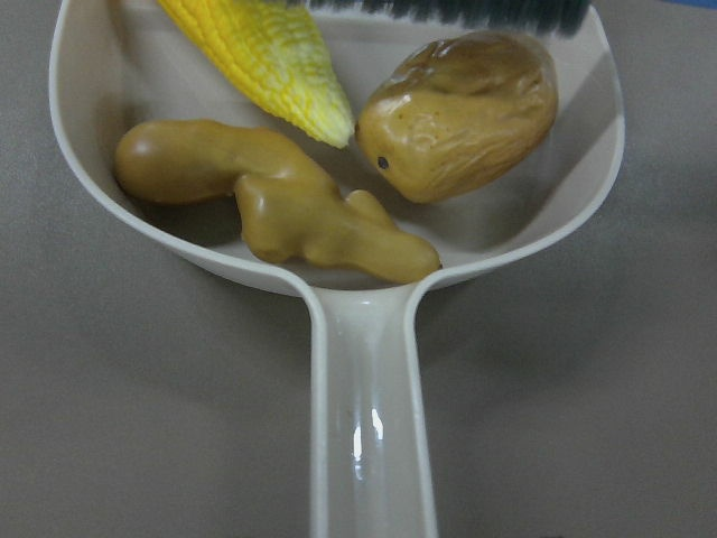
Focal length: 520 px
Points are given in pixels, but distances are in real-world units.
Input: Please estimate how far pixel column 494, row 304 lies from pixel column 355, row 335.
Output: 92mm
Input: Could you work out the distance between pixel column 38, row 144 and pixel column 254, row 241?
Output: 113mm
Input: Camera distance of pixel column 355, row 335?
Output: 161mm
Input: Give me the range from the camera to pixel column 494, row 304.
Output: 230mm
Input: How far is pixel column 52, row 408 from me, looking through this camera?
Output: 200mm
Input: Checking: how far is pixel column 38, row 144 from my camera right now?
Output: 228mm
